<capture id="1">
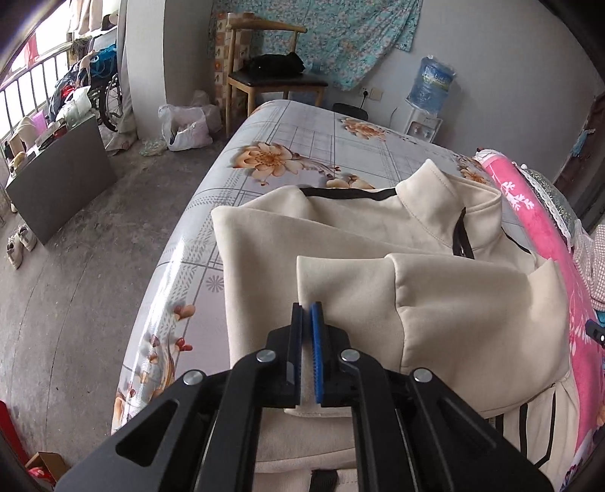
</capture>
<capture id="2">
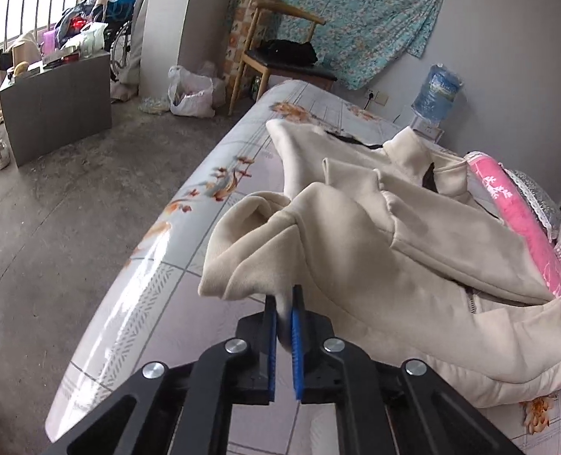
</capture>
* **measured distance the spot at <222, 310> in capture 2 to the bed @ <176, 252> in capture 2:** 5.7 cm
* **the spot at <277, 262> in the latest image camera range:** 12.9 cm
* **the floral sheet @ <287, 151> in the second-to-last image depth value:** 29.8 cm
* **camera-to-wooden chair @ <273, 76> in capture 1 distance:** 82.1 cm
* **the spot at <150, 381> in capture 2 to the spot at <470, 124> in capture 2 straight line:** 230.0 cm
